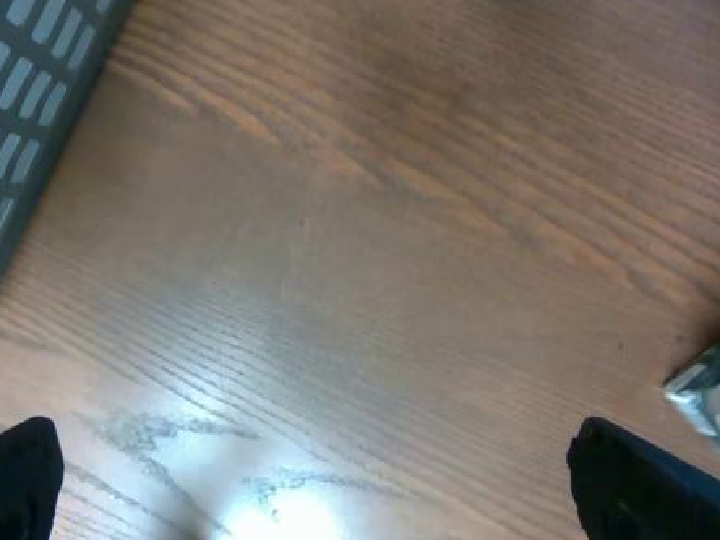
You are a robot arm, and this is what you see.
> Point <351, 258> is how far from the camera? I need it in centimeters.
35 centimeters
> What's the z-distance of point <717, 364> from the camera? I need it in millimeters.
353 millimeters
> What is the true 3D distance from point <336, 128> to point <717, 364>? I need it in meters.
0.28 meters
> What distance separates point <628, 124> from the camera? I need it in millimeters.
359 millimeters
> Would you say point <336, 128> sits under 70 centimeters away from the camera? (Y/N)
Y
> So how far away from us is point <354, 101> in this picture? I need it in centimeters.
35 centimeters
